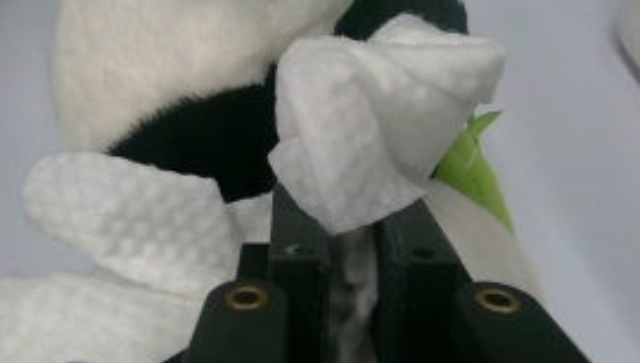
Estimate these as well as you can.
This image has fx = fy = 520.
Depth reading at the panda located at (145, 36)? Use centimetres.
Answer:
12.7 centimeters.
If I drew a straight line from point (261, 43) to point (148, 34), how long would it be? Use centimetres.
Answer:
Close to 2.9 centimeters.
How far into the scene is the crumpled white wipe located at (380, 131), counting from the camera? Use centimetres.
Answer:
Roughly 8.5 centimeters from the viewpoint.
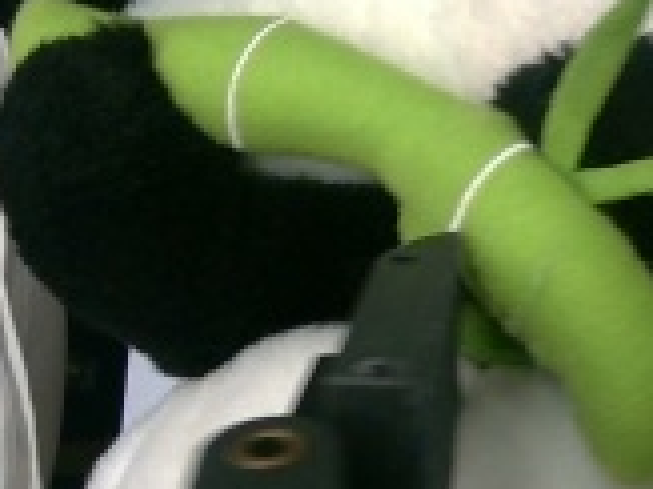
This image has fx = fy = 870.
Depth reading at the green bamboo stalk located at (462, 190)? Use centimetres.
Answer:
9.2 centimeters.
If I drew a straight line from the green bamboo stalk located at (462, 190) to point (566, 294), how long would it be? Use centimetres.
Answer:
Close to 1.6 centimeters.
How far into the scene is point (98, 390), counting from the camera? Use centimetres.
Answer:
Roughly 35.2 centimeters from the viewpoint.
